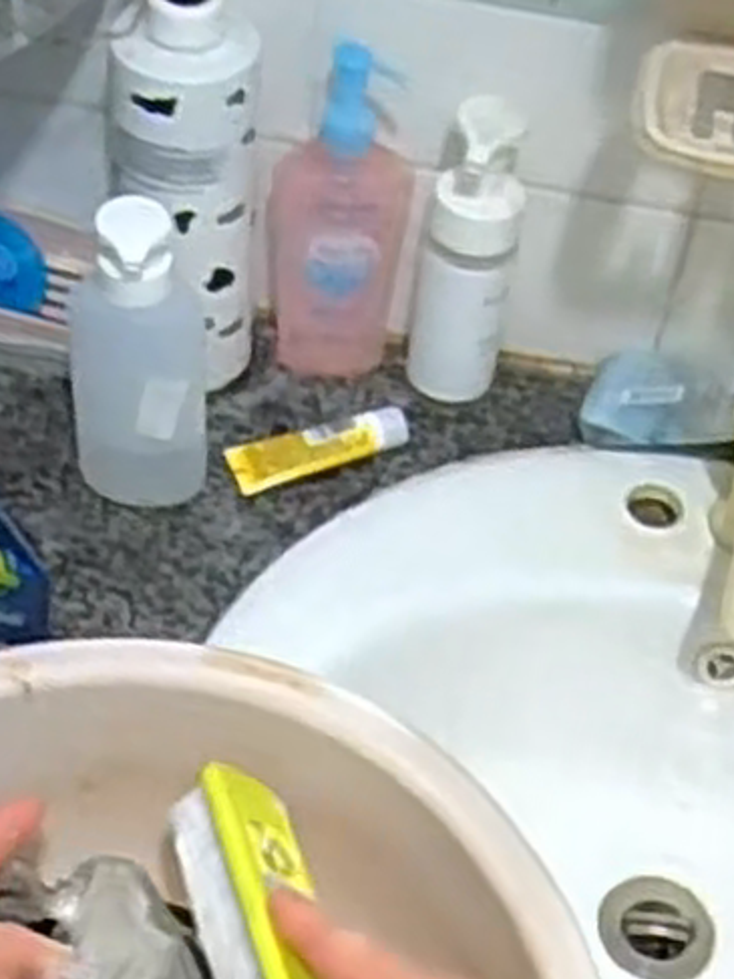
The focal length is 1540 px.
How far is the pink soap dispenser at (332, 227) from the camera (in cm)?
77.9
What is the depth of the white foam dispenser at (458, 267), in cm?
77.7
